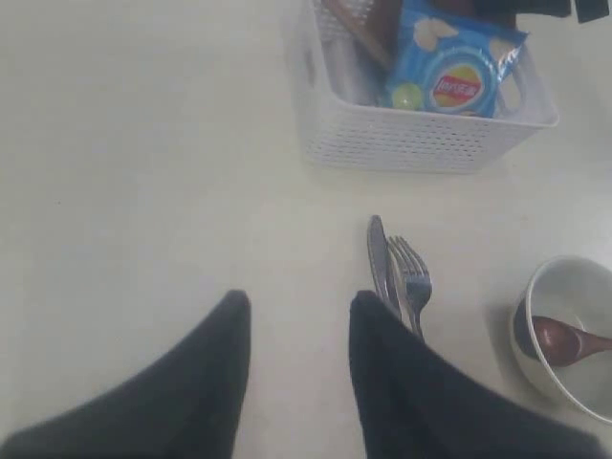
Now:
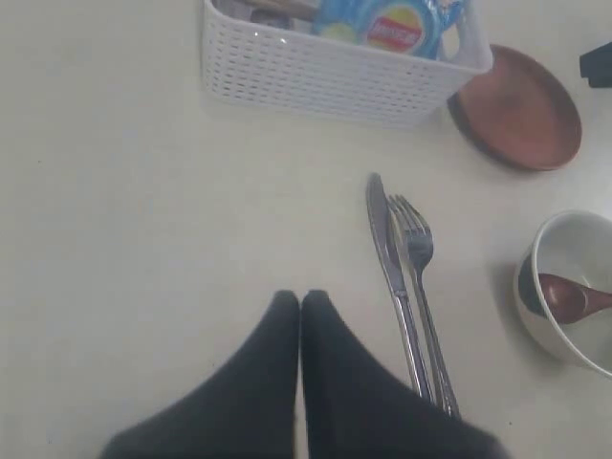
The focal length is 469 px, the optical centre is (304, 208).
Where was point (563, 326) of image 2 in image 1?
[555, 368]
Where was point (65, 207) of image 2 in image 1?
[83, 243]
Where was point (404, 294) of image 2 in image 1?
hidden
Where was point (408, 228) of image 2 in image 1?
[407, 269]
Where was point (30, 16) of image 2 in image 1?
[59, 65]
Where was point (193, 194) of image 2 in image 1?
[203, 232]
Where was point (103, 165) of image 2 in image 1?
[121, 204]
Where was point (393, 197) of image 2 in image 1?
[393, 239]
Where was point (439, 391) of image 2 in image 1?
hidden
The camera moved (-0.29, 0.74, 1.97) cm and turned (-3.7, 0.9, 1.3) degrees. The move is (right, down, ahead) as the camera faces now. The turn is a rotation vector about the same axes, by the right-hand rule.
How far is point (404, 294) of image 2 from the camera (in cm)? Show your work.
Match in image 1: hidden, so can't triangulate
Estimated depth: about 35.6 cm
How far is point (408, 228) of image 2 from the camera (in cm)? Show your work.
Match in image 1: (407, 269)
Lens distortion: small
With the camera's turn undone = (407, 269) rotated by (3.7, -0.9, -1.3) degrees = (400, 236)
Shift in x = 400 - 408 = -8 px, too small to triangulate
Estimated depth: about 36.5 cm
